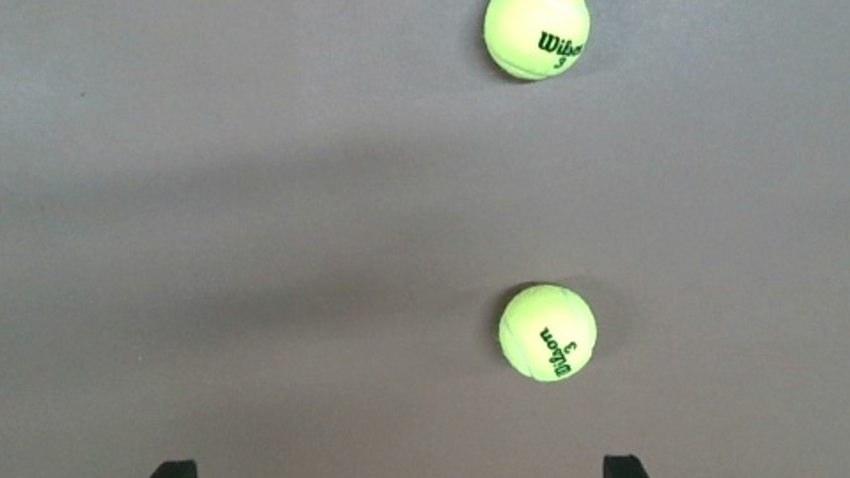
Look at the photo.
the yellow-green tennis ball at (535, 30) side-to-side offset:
68 mm to the right
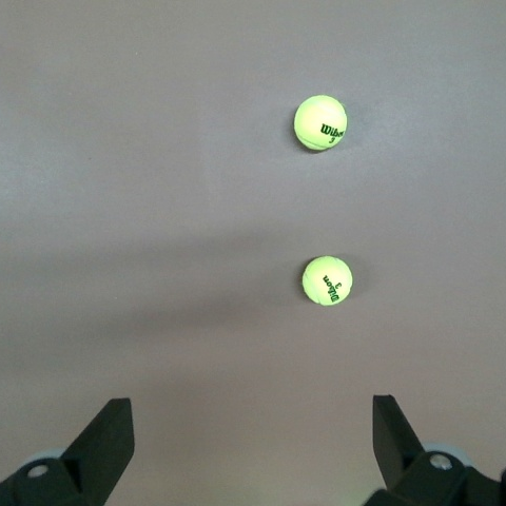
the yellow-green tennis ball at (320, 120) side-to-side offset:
65 mm to the right
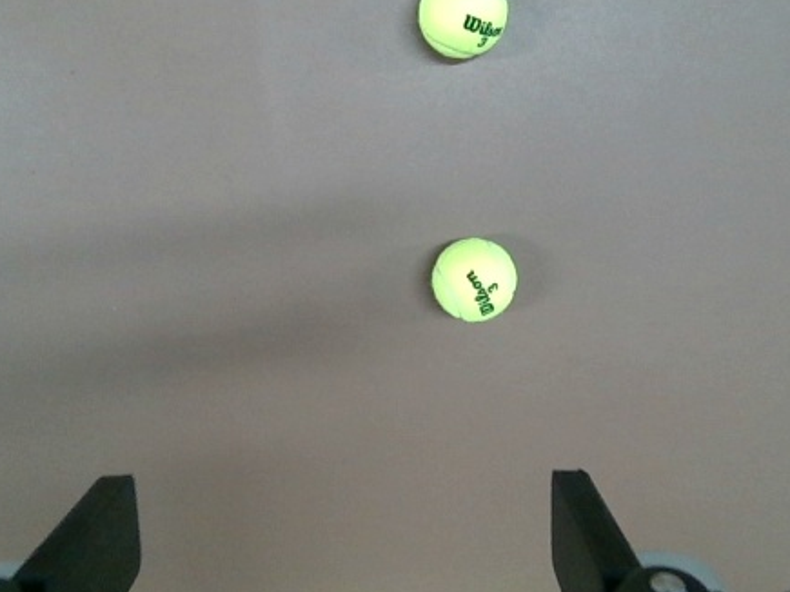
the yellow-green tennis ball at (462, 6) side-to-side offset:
66 mm to the right
